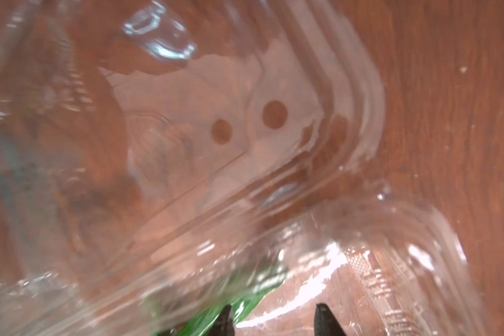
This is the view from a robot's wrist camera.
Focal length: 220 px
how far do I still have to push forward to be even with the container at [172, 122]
4.2 cm
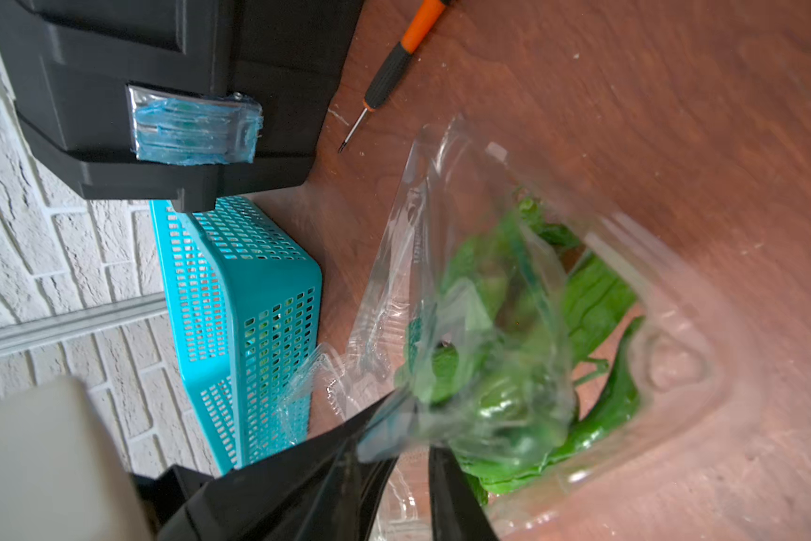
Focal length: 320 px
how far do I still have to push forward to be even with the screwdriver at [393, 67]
16.8 cm
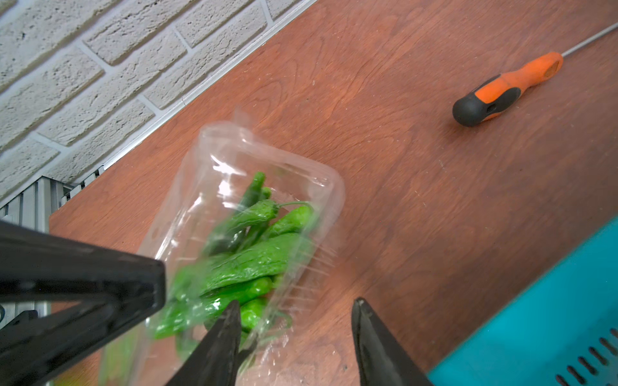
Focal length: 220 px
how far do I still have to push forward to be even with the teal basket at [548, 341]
2.5 cm
